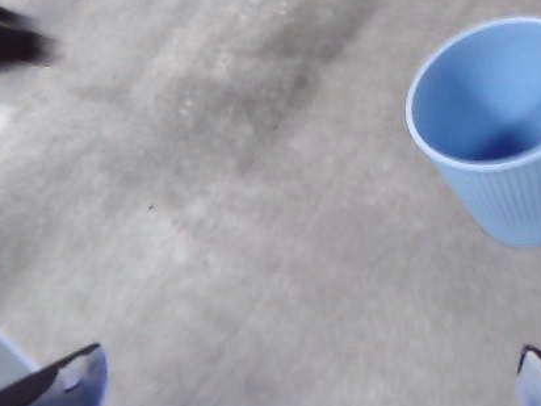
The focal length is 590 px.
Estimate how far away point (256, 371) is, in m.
0.379
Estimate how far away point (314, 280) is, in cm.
39.0
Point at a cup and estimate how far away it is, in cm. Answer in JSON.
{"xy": [502, 103], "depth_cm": 32.0}
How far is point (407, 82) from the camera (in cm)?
42.7
